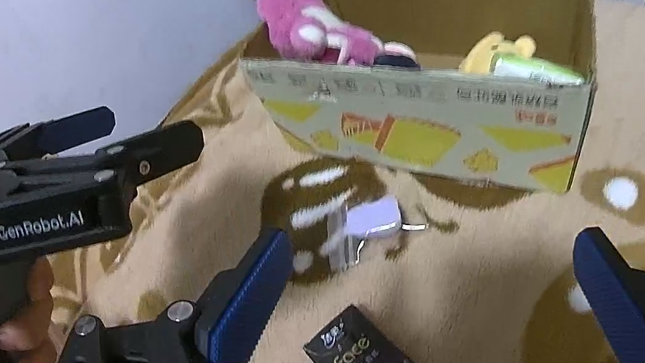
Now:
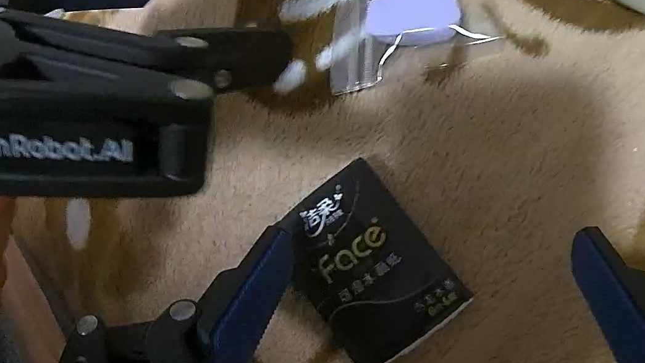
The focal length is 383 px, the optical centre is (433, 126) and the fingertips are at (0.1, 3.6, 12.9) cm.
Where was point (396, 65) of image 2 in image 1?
[367, 250]
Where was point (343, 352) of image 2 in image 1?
out of view
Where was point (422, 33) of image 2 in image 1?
[380, 231]
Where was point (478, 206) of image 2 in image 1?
[423, 324]
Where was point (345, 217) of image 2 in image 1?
[346, 335]
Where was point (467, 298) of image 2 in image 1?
out of view
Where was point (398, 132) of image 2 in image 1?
[373, 289]
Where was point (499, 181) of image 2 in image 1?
[434, 309]
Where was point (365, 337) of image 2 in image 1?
out of view
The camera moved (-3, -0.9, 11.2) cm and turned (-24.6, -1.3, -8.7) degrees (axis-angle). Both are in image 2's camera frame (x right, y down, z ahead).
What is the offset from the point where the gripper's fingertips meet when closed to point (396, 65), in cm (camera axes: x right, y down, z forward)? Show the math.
Same point in image 1: (367, 250)
Lens distortion: too large to triangulate
Estimated depth ≈ 16.8 cm
Right of the camera = (x − centre x) × depth / focal length = (396 − 433) × 16.8 / 383 = -1.6 cm
Down from the camera = (y − centre y) × depth / focal length = (65 − 126) × 16.8 / 383 = -2.7 cm
Offset = (right, down, depth) − fingertips = (-1.6, -2.7, 16.8) − (0.1, 3.6, 12.9) = (-1.7, -6.3, 3.9) cm
Between the fingers? no
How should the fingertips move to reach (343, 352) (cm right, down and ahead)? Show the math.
Same point in image 1: out of view, so can't triangulate
Estimated depth ≈ 13.3 cm
Right of the camera ≈ -3.7 cm
Down from the camera ≈ 9.2 cm
Offset = (right, down, depth) − fingertips = (-3.7, 9.2, 13.3) − (0.1, 3.6, 12.9) = (-3.8, 5.6, 0.4) cm
Between the fingers? no
